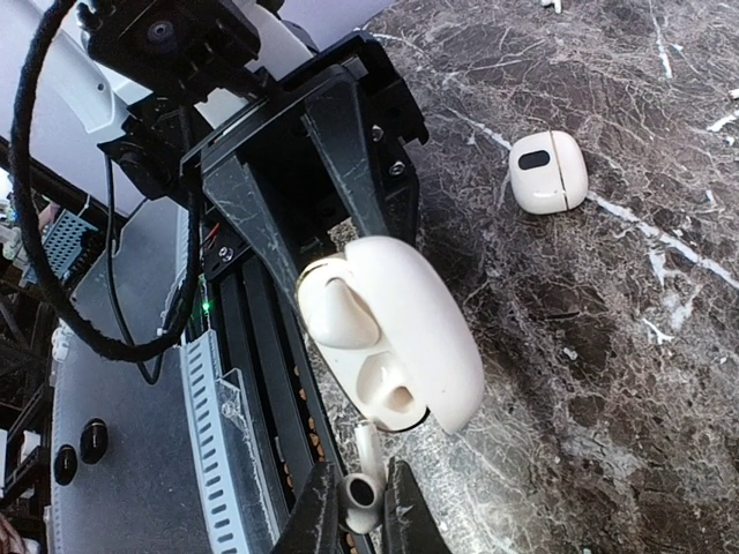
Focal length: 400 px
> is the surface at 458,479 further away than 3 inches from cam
Yes.
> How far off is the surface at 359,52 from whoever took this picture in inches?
5
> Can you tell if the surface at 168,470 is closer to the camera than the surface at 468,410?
No.
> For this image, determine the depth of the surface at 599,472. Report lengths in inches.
5
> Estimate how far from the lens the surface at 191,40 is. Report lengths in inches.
4
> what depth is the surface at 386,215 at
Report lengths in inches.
5
